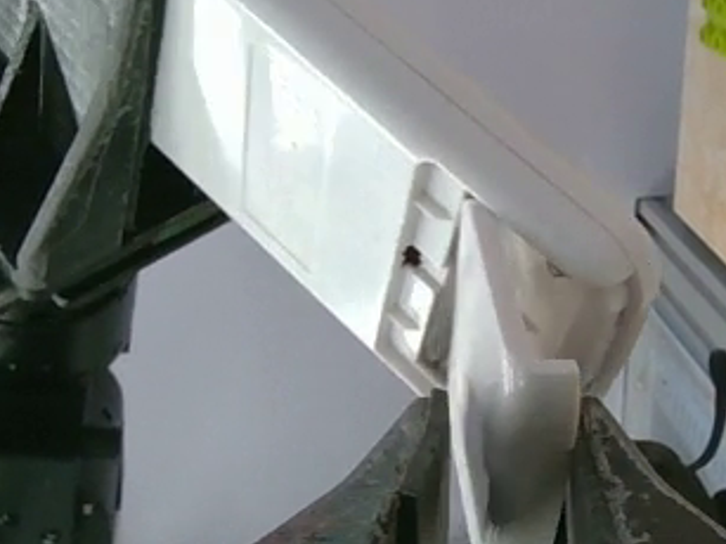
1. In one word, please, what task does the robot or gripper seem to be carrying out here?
Grasping
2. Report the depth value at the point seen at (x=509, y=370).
The camera sees the point seen at (x=509, y=370) at a depth of 12.1 centimeters.
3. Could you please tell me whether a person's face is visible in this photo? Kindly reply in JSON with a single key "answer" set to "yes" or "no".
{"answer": "no"}
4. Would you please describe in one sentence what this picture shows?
Dark, worn gripper fingers are around a white flap or lever on a long white plastic object, with a plain greyish surface behind it and other dark machinery at the left.
